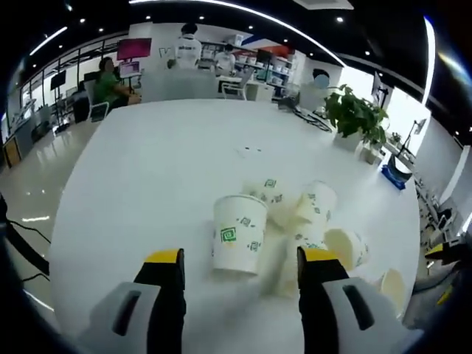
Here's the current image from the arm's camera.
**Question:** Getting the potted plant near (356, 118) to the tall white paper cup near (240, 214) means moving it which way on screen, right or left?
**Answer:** left

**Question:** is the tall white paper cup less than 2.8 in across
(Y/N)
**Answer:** Y

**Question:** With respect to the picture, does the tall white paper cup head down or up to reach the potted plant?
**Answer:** up

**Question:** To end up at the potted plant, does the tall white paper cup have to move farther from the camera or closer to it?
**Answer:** farther

